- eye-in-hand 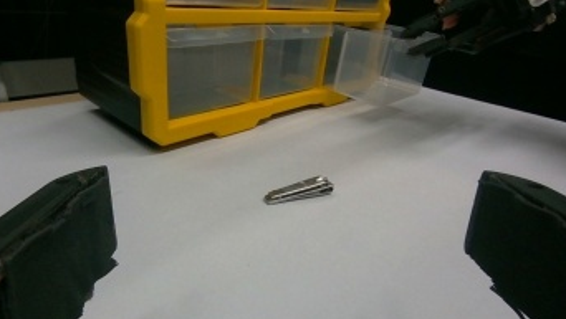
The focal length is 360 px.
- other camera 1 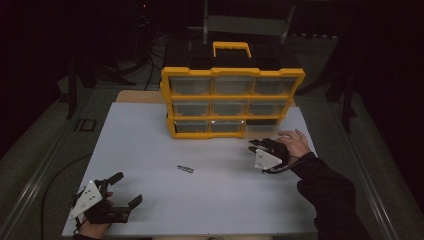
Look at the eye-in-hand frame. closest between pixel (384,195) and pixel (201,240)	Pixel (201,240).
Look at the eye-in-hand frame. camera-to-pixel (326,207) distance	0.273 m.
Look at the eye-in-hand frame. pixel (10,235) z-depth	0.059 m.
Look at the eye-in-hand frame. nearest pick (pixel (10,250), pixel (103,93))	Pixel (10,250).
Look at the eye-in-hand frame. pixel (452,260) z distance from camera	0.235 m.
